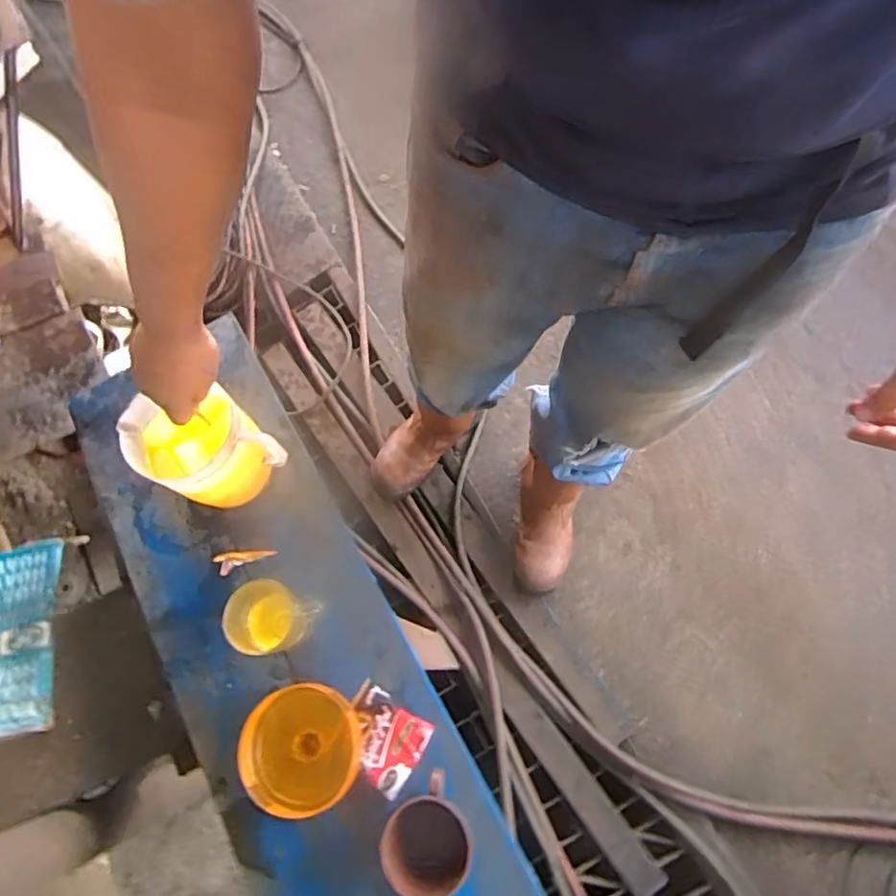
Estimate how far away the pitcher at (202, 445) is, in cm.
72.8
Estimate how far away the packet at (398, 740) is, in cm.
67.3
